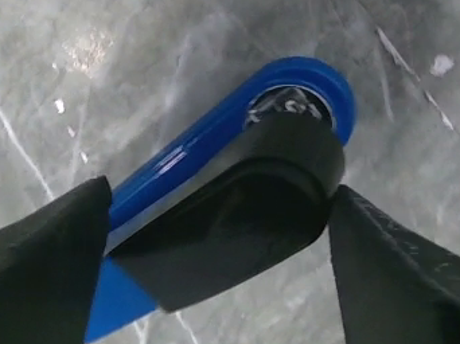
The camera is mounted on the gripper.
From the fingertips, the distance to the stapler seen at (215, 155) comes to 0.014 metres.
